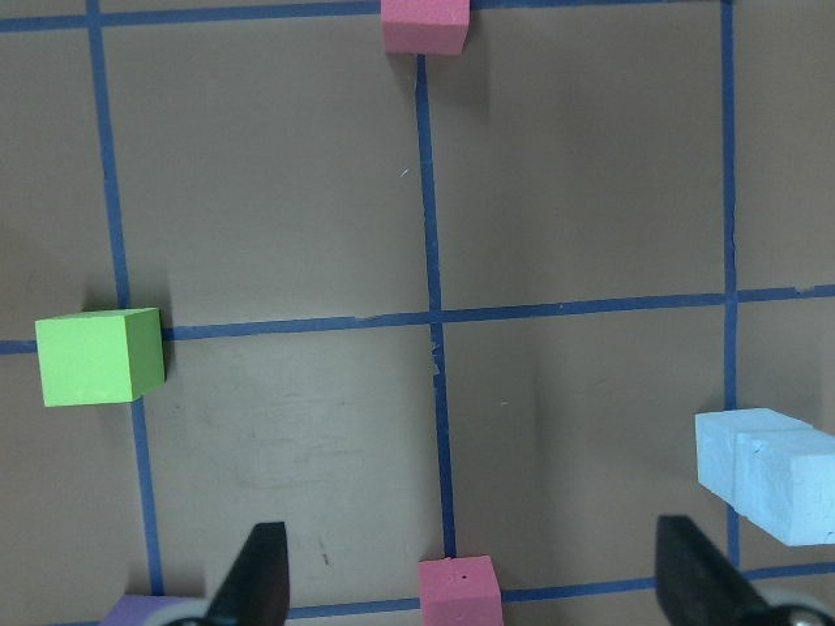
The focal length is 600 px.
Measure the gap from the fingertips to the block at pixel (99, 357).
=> Roughly 34.4 cm.
